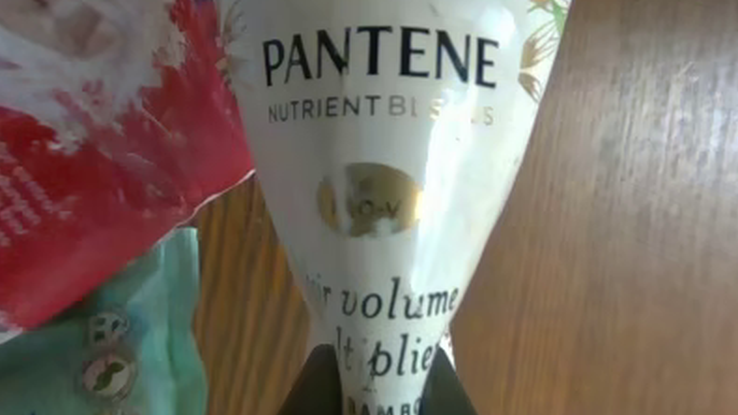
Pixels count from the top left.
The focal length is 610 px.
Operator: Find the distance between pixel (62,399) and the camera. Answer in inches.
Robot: Looks like 5.9 in.
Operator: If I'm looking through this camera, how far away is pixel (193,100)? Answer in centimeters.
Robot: Its depth is about 13.8 cm.
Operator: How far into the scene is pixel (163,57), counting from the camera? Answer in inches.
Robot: That's 5.3 in.
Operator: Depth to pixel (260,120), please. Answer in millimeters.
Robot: Approximately 80 mm.
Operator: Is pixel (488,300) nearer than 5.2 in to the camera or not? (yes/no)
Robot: no
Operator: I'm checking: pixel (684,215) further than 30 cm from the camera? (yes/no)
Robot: no
